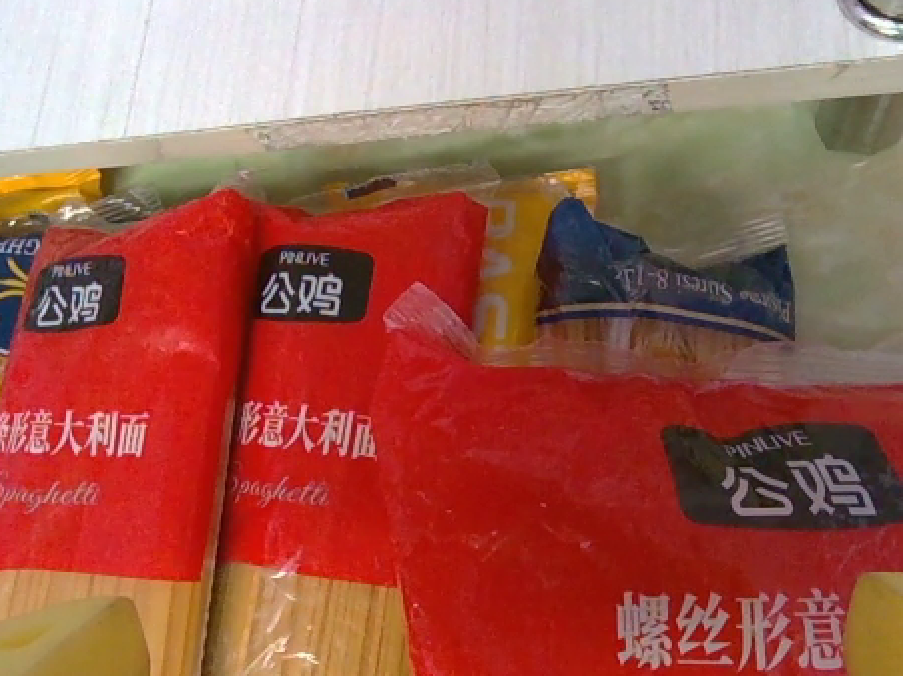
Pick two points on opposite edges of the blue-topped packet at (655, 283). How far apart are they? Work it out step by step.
Actual span ≈ 7.3 cm
Endpoints: (540, 272), (794, 298)
Span in the image = √((794 − 540)² + (298 − 272)²) = 255 px
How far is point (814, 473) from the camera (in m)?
0.156
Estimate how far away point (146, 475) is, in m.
0.197
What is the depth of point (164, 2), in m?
0.242
